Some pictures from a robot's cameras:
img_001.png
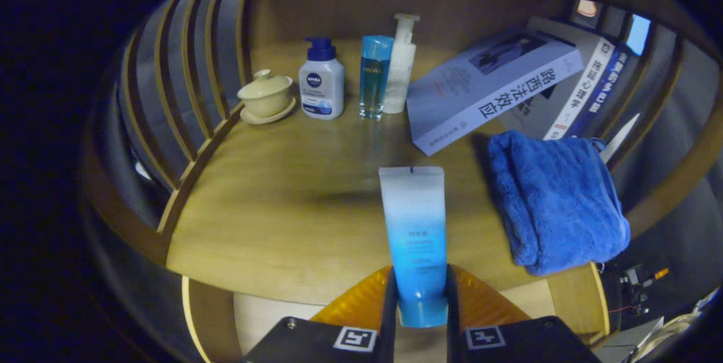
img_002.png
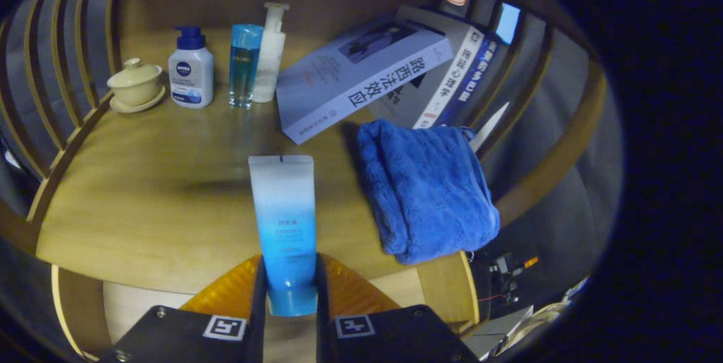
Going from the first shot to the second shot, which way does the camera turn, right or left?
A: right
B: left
A: right
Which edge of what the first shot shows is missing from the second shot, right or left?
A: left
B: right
A: left
